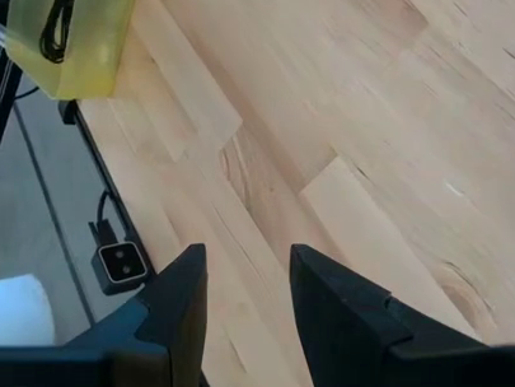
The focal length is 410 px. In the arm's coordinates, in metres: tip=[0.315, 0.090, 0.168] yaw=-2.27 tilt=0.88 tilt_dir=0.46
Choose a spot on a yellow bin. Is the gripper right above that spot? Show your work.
Yellow bin: pixel (80, 78)
Spot straight below the gripper: (468, 212)
Error right in the image ≈ -0.367 m
Error up in the image ≈ 0.125 m
Image right, in the arm's axes = (cos(yaw), sin(yaw)) = (cos(-2.27), sin(-2.27)) = (-0.644, -0.765)
Image up, in the arm's axes = (-sin(yaw), cos(yaw)) = (0.765, -0.644)
Move = error right × image right + error up × image up = -0.367 × (-0.644, -0.765) + 0.125 × (0.765, -0.644) = (0.332, 0.200) m
New position = tip + move = (0.315, 0.090) + (0.332, 0.200) = (0.647, 0.290) m
Length of the move = √(0.332² + 0.200²) = 0.388 m
Lined up (within 0.02 m)? 0.388 ≥ 0.02, so no
